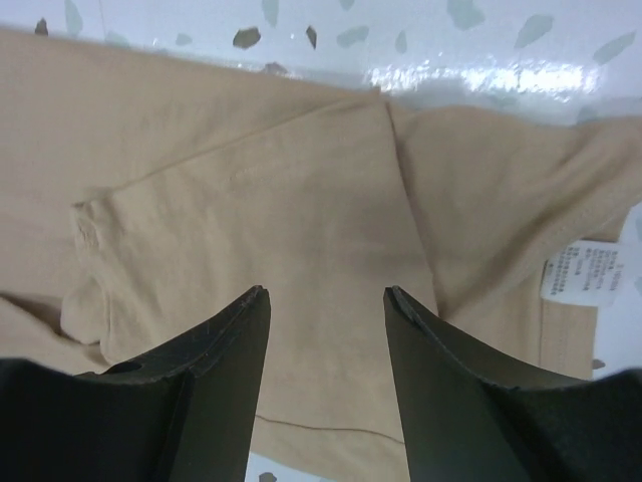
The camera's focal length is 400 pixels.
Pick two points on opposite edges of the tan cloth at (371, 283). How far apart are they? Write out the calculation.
Real span ≈ 33.7 cm
Edges: (12, 233), (594, 314)
Span in pixels = √((594 − 12)² + (314 − 233)²) = 588 px
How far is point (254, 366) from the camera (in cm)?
12.1
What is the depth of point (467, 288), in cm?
19.2
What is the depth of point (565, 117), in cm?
16.3
